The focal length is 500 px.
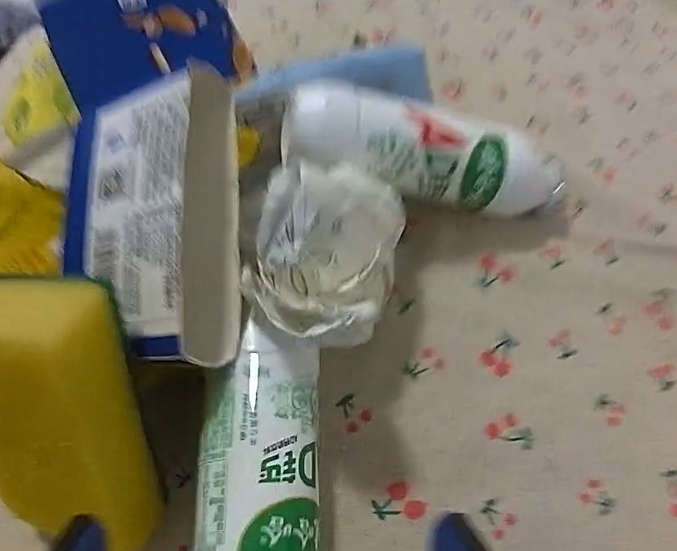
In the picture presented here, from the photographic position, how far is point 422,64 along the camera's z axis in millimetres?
198

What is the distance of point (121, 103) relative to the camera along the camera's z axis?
0.155m

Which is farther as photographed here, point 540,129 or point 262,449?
point 540,129

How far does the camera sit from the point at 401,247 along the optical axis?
20.7cm

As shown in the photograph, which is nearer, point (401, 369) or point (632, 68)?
point (401, 369)

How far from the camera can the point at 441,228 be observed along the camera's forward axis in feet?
0.696

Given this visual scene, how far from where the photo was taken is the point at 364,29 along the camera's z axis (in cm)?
30.6

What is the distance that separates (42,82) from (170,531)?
0.686 ft

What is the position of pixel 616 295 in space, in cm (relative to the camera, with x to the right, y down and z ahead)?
(11.9, 0.2, 19.4)

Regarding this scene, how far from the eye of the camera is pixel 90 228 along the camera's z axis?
0.148 metres

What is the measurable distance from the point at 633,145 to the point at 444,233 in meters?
0.141

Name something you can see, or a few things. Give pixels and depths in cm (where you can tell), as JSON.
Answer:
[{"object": "yellow sponge", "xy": [43, 410], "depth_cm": 10.8}, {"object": "cherry-print table", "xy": [636, 402], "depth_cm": 16.8}, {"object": "crumpled clear plastic cup", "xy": [325, 255]}]

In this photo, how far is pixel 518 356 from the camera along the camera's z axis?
0.590ft

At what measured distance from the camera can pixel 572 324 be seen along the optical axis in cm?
18.7

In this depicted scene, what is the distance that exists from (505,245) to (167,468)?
16.2cm

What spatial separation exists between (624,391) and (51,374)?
0.192m

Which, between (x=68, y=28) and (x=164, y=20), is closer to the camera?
(x=68, y=28)

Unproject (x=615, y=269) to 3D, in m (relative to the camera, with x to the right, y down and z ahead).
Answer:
(0.122, -0.009, 0.201)
